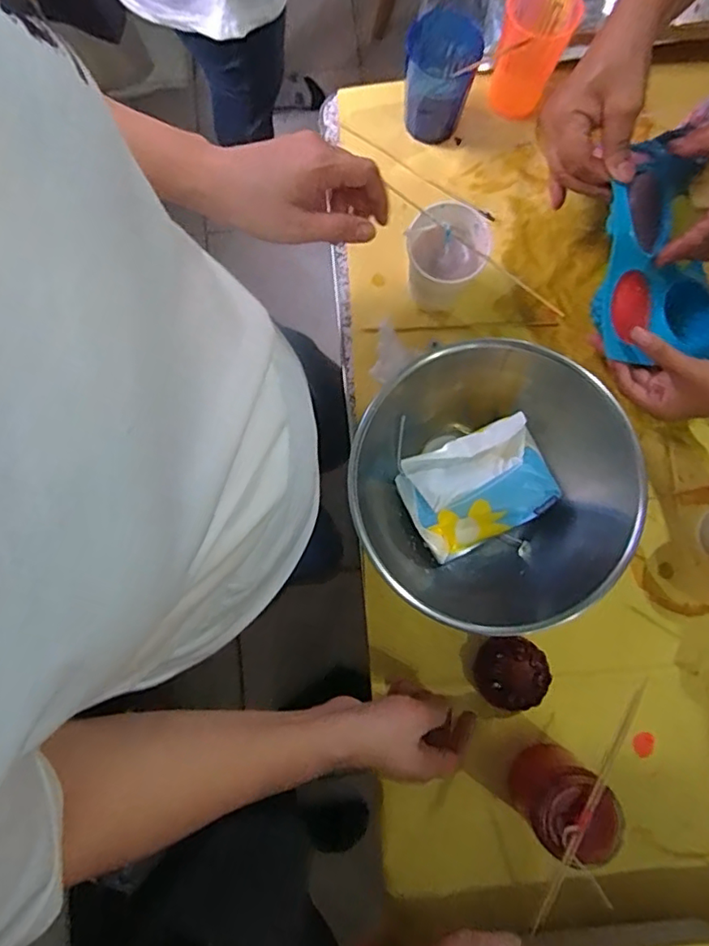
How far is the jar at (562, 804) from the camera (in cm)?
47.1
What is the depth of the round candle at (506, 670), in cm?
52.7
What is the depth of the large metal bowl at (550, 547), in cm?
51.5
